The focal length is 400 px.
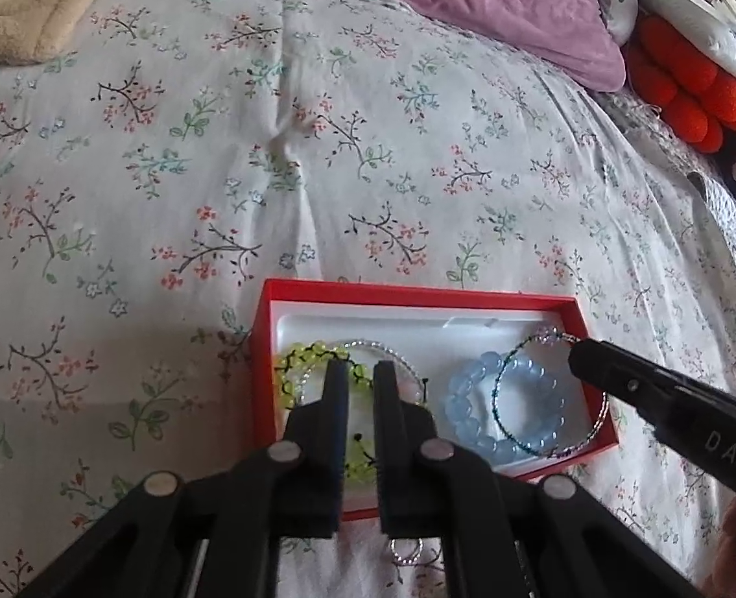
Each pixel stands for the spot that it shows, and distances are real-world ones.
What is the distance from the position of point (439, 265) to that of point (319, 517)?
0.205 m

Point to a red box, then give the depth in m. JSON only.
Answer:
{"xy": [264, 359], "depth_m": 0.146}

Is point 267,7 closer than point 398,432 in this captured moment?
No

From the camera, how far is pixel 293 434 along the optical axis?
0.289 ft

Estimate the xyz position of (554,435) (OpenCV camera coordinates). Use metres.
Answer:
(0.097, 0.072, 0.183)

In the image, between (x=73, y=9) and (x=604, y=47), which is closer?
(x=73, y=9)

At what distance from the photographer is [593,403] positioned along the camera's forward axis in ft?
0.643

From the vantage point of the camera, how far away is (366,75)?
0.926ft

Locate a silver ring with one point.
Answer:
[406,550]

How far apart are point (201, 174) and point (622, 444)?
1.121 ft

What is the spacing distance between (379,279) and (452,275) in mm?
53

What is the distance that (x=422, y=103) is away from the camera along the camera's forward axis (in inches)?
11.82

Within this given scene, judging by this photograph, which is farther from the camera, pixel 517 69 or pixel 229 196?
pixel 517 69

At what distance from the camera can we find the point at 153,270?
0.183 m

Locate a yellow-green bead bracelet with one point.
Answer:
(306, 359)

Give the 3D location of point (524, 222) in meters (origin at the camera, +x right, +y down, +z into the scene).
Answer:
(0.128, -0.061, 0.304)

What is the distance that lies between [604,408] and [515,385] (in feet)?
0.193

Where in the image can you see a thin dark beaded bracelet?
(546, 340)

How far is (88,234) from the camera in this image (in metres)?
0.176

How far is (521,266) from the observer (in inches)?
11.18

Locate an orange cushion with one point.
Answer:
[688,80]

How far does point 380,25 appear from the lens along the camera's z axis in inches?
12.52

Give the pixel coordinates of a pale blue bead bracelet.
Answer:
(465, 405)
